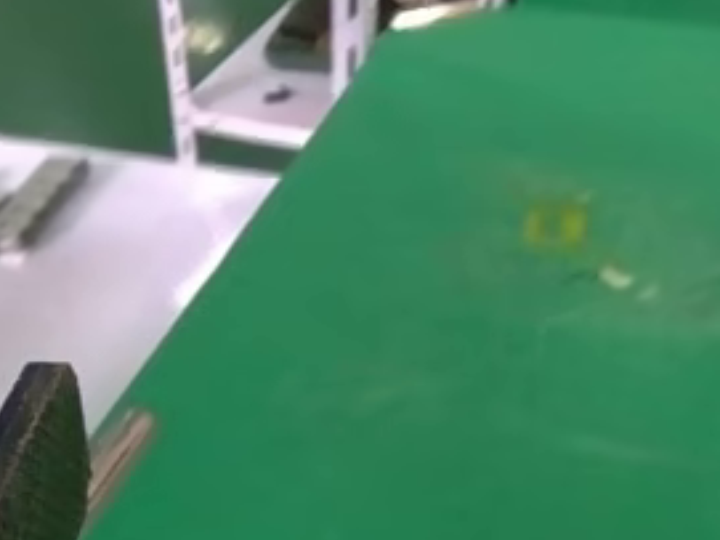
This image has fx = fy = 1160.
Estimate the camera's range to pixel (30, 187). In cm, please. roughly 81.2cm
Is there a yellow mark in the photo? Yes, there is.
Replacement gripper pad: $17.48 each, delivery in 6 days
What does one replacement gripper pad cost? One replacement gripper pad costs $17.48.
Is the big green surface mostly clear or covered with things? The green surface is mostly clear.
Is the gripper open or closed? Can't tell from this view
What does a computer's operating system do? It manages the computer's hardware and lets other programs run.
